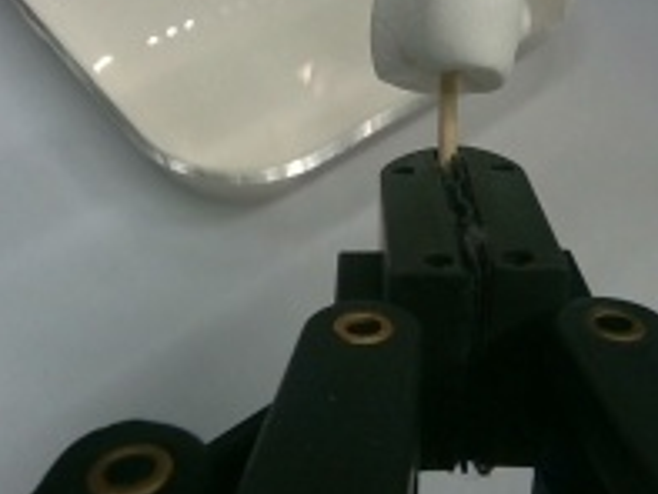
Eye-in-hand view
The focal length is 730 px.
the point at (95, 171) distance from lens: 186 millimeters
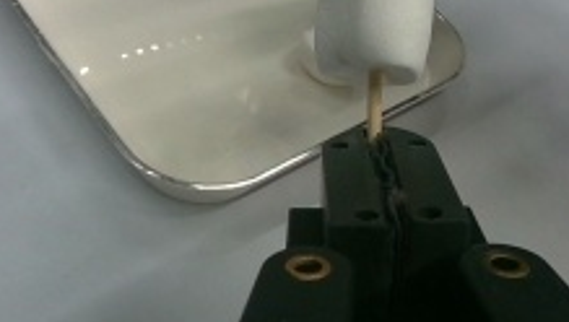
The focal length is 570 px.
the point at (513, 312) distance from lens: 62 millimeters
